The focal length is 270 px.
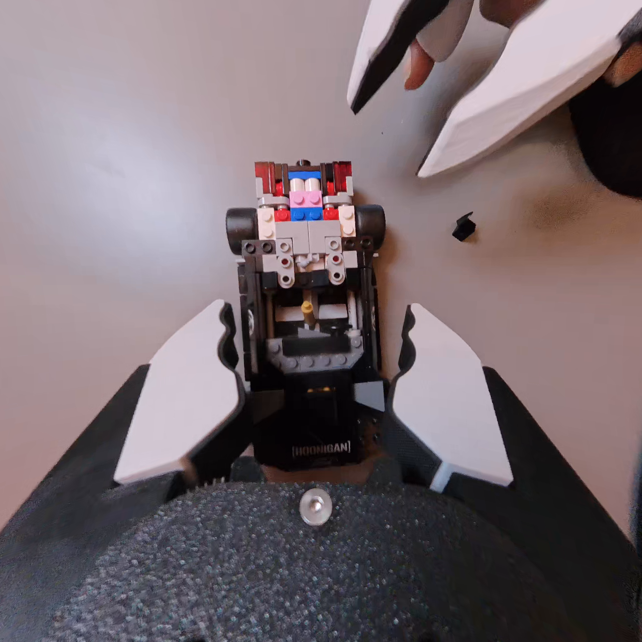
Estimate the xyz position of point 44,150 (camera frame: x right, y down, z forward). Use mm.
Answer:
(-147, -91, 144)

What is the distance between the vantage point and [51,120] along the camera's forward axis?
0.144m

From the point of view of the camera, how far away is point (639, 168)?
161 millimetres

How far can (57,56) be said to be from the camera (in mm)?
144

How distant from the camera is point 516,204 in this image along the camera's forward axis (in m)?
0.168

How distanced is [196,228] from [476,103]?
13.8cm

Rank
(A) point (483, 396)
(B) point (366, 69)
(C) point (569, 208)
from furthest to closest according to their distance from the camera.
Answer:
(C) point (569, 208) > (B) point (366, 69) > (A) point (483, 396)

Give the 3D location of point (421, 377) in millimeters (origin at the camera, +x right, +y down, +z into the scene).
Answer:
(31, 17, 83)

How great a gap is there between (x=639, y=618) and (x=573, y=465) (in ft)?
0.314

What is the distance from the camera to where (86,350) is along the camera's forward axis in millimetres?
147

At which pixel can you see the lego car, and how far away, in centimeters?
(306, 298), 14.0 centimeters

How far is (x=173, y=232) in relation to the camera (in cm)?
15.1

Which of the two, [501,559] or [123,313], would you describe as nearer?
[501,559]

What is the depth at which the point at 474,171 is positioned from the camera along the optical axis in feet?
0.543

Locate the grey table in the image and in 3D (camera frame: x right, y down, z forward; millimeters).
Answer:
[121, 156], at (-109, -90, 147)

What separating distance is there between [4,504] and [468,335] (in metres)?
0.275

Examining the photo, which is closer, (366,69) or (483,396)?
(483,396)

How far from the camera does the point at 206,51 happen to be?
0.151m

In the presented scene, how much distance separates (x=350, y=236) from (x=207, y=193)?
8.6 cm
